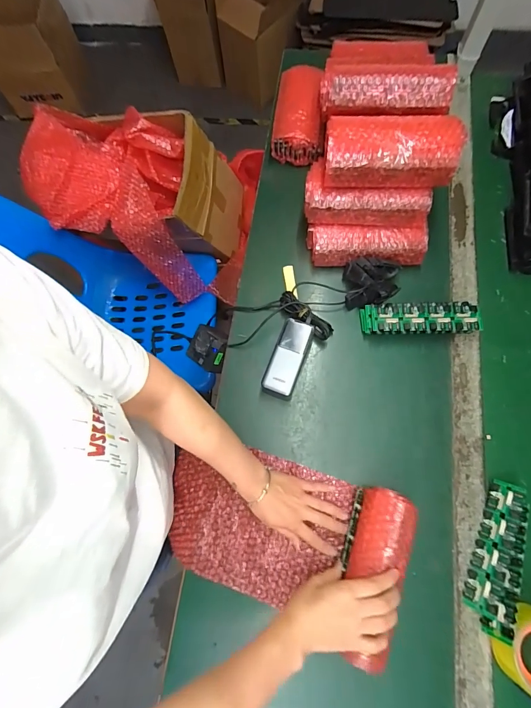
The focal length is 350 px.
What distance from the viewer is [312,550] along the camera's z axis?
0.552 m

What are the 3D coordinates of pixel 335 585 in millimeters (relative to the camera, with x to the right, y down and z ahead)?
(88, 291, 456)

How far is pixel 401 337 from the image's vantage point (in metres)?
0.649

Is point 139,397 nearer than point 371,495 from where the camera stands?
Yes

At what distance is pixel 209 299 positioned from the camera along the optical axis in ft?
3.381

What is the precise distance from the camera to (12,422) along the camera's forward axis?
23.3cm

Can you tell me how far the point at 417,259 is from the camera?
2.142 feet

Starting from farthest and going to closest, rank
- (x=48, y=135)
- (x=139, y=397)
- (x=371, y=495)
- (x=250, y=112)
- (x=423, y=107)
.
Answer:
1. (x=250, y=112)
2. (x=48, y=135)
3. (x=423, y=107)
4. (x=371, y=495)
5. (x=139, y=397)

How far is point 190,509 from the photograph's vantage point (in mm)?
575

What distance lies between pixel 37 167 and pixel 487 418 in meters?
1.124

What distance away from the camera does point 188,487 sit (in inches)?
23.16

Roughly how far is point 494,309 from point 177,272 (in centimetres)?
71.2

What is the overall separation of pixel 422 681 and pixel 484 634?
0.107 metres

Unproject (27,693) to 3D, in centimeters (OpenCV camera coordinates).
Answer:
(-14.1, 20.1, 21.6)

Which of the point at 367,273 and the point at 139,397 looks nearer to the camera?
the point at 139,397

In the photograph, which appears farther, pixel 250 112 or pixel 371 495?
pixel 250 112

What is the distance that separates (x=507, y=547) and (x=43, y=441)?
0.609 m

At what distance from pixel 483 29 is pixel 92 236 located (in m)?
1.065

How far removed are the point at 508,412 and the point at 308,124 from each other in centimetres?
65.5

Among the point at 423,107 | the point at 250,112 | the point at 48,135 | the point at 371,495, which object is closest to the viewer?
the point at 371,495

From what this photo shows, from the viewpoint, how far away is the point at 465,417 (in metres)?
0.593

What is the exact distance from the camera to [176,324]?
1024 millimetres

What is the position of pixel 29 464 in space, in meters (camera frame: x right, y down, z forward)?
(-0.157, 0.074, 0.239)
